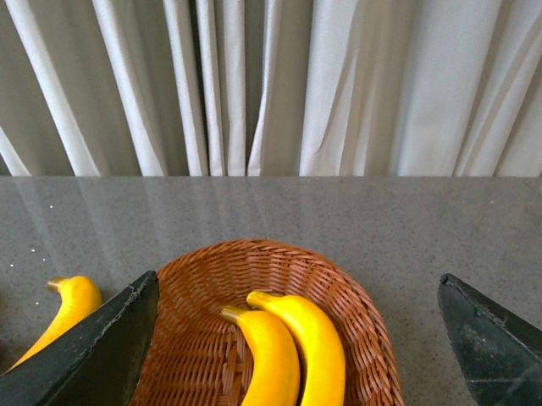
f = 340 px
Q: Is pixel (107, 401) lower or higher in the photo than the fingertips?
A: lower
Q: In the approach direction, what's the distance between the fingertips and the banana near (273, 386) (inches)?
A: 3.0 inches
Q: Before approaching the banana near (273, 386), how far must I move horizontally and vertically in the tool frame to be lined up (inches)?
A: left by 0.2 inches and down by 6.9 inches
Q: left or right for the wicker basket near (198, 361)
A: left
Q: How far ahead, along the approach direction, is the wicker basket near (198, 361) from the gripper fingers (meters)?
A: 0.128 meters
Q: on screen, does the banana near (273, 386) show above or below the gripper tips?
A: below
